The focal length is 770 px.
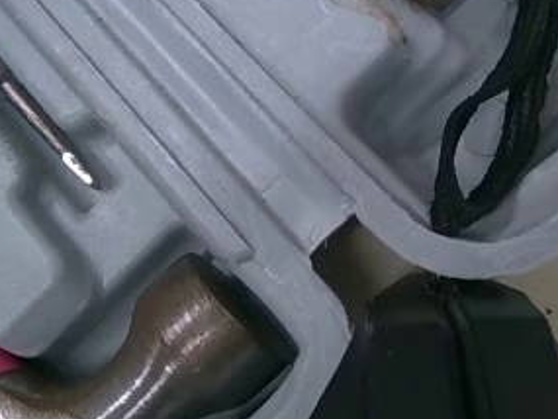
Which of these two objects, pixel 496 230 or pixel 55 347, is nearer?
pixel 496 230

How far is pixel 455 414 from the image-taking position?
6.5 centimetres

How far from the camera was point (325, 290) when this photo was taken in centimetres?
9.4

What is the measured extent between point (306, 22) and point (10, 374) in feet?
0.21

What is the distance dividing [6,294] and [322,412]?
2.22 inches

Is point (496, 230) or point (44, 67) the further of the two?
point (44, 67)

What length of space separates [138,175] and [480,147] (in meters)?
0.05

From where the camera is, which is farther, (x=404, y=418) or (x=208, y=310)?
(x=208, y=310)

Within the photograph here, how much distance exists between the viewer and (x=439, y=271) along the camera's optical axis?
89 millimetres

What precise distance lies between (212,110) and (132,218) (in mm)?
20

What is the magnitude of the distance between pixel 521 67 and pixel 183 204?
4.8cm

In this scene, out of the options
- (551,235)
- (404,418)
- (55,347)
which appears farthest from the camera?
(55,347)

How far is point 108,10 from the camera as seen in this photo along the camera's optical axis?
0.370ft

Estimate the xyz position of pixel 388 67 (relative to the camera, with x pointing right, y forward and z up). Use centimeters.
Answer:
(1.5, 10.2, 1.9)

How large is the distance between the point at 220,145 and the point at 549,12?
4.7 centimetres

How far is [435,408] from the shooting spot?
66 mm

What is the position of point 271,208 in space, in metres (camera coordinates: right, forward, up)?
(-0.001, 0.099, 0.000)

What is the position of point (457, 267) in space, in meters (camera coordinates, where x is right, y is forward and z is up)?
(0.021, 0.088, -0.007)

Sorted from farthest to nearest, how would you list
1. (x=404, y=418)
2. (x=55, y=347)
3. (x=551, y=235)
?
(x=55, y=347)
(x=551, y=235)
(x=404, y=418)

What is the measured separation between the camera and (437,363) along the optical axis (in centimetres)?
7.2

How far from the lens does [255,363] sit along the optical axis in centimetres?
9.7

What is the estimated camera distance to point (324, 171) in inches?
3.87

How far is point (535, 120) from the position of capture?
9.6 cm
